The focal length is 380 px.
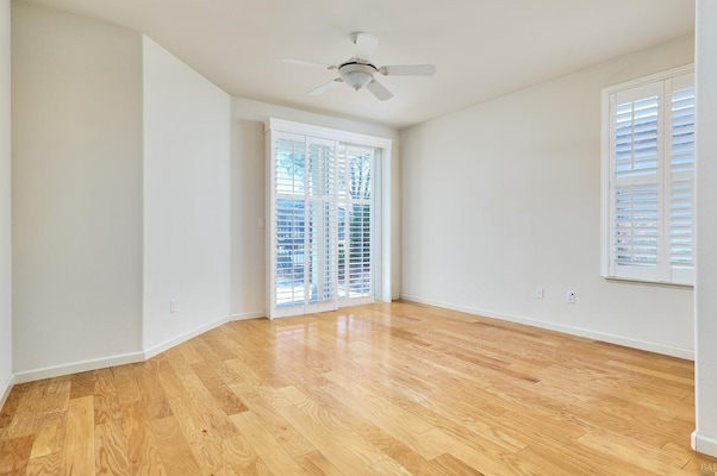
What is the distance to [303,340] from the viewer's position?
3641 millimetres

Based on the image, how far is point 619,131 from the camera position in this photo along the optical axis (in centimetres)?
340

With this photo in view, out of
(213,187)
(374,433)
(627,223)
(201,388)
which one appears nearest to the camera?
(374,433)

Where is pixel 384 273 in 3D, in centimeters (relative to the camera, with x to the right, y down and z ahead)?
(39, 53, 575)

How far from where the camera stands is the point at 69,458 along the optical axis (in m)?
1.78

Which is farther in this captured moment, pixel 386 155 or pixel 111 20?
pixel 386 155

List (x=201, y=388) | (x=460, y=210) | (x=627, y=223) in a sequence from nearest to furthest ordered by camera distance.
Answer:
(x=201, y=388) → (x=627, y=223) → (x=460, y=210)

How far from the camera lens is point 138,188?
3.01 meters

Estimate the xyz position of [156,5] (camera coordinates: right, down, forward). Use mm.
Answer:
(-1408, -1626, 2615)

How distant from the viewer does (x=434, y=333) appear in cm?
390

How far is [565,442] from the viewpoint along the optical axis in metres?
1.88

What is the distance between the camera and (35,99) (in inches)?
103

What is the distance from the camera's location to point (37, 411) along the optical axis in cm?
223

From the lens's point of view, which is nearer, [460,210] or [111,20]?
[111,20]

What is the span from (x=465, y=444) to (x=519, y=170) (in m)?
3.25

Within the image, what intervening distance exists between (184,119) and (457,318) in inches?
145

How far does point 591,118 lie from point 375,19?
7.61 feet

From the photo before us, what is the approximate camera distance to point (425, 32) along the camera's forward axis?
2.94m

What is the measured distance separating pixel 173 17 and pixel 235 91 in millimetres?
1469

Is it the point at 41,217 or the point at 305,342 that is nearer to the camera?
the point at 41,217

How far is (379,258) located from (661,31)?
403 centimetres

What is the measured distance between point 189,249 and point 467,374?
2735 millimetres

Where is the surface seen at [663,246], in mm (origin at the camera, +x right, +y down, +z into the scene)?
(2542, 73, 3119)
